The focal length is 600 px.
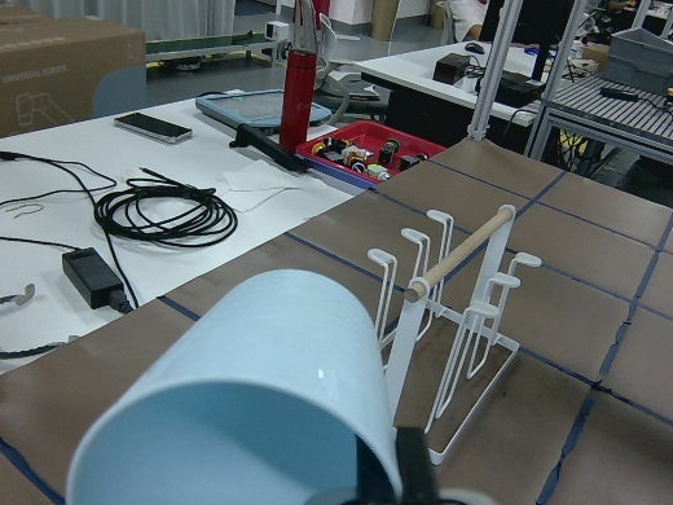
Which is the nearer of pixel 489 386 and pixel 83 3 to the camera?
pixel 489 386

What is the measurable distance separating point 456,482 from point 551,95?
1.52m

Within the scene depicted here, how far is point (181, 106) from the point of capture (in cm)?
151.0

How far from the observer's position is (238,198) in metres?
1.14

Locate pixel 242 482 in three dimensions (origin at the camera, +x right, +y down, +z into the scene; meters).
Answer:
(-0.028, 0.068, 0.178)

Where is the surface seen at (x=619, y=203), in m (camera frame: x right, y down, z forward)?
(0.582, -0.100, 1.214)

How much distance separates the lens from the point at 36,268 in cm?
86.0

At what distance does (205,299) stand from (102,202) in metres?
0.40

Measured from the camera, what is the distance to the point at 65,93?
2.77 metres

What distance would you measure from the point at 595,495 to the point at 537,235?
541 millimetres

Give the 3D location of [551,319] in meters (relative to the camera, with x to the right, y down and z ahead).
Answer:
(0.297, 0.092, 0.817)

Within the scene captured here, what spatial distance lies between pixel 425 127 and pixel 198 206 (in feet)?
3.95

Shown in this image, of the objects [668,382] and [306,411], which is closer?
[306,411]

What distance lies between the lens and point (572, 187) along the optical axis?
4.107 ft

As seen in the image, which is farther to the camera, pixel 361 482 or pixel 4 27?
pixel 4 27

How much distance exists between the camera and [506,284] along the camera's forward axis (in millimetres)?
572

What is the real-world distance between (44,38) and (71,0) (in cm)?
94.6

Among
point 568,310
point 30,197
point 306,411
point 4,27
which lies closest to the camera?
point 306,411

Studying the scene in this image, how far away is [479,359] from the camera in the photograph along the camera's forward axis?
2.354 feet

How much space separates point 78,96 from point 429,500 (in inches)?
120.91

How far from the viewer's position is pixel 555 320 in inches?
32.20

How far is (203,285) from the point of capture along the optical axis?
0.76 m

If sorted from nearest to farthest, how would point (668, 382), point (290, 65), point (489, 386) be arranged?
1. point (489, 386)
2. point (668, 382)
3. point (290, 65)
